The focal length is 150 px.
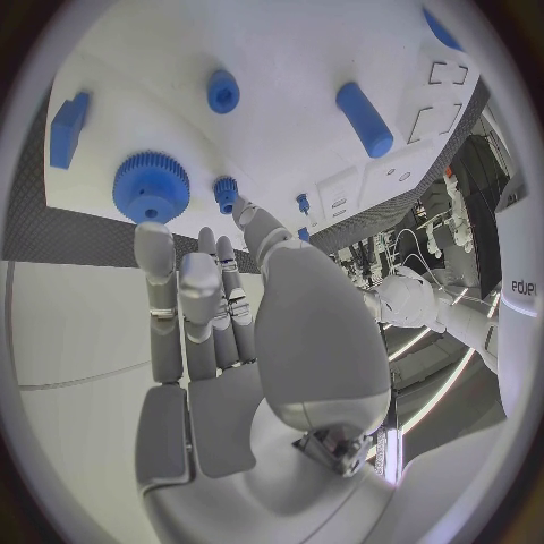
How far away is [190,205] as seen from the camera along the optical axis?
0.141 meters

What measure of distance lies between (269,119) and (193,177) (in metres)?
0.072

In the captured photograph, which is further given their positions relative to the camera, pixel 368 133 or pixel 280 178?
pixel 280 178

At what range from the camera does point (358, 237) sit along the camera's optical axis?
0.535 metres

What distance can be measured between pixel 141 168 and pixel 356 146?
0.620ft

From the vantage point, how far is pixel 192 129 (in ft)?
0.244

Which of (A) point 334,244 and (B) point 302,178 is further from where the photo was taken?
(A) point 334,244

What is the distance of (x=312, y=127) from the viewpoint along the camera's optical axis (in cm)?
8.6

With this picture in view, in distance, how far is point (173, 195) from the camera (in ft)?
0.323

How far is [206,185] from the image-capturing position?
0.408 ft

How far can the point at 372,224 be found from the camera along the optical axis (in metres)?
0.428

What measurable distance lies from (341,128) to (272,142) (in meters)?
0.053

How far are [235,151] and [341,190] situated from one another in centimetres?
15.3

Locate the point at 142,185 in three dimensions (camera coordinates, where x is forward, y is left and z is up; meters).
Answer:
(0.076, 0.083, 0.047)

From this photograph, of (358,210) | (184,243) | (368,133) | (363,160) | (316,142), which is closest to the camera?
(368,133)

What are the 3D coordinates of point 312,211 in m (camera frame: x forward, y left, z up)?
(0.235, -0.074, 0.079)

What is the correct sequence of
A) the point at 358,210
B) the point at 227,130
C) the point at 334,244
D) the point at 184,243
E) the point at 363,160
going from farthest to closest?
the point at 334,244 > the point at 358,210 > the point at 184,243 > the point at 363,160 > the point at 227,130

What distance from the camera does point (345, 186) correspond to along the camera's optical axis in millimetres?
174

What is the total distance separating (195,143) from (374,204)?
1.081 ft

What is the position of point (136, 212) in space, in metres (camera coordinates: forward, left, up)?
(0.087, 0.097, 0.036)

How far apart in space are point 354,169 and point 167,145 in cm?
19.1

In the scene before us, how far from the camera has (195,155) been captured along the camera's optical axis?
0.093 meters

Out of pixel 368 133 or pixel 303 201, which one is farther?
pixel 303 201
